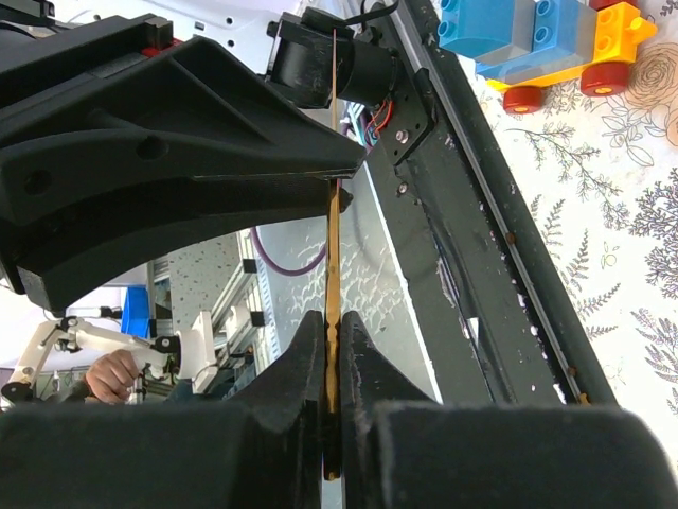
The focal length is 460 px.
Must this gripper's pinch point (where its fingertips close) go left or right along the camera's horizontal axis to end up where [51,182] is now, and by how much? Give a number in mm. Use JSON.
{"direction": "left", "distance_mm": 77}

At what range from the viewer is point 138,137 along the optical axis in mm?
135

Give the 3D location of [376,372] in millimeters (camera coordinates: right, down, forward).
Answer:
(7, 23, 89)

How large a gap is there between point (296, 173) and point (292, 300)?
0.56m

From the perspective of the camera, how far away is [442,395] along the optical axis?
424mm

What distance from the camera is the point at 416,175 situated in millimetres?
473

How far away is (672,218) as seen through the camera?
10.69 inches

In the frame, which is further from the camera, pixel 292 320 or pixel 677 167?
pixel 292 320

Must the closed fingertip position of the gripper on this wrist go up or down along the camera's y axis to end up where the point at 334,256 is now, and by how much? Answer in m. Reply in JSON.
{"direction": "up", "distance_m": 0.019}

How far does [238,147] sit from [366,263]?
0.40 metres

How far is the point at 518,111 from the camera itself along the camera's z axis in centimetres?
35.8

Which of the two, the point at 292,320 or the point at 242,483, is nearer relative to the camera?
the point at 242,483

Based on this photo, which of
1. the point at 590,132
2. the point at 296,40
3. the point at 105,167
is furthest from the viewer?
the point at 296,40

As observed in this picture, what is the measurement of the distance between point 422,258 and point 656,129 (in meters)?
0.23

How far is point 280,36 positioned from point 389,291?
0.901 ft

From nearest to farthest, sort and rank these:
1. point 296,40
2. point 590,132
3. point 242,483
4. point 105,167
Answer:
1. point 242,483
2. point 105,167
3. point 590,132
4. point 296,40

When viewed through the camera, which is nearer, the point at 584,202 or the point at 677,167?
the point at 677,167

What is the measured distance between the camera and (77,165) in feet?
0.42

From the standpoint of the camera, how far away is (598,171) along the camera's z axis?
312mm

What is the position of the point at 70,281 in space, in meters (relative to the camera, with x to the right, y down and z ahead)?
(-0.088, 0.009, 0.149)

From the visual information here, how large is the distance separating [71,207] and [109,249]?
18mm

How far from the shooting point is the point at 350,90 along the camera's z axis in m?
0.48

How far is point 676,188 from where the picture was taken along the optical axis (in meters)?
0.27

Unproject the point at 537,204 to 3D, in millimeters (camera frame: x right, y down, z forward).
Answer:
(152, -39, 351)

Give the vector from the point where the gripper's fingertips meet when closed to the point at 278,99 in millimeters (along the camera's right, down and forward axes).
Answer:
(-23, -82, 33)

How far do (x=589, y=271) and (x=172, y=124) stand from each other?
0.929 ft

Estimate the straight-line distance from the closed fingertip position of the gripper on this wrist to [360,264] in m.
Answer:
0.41
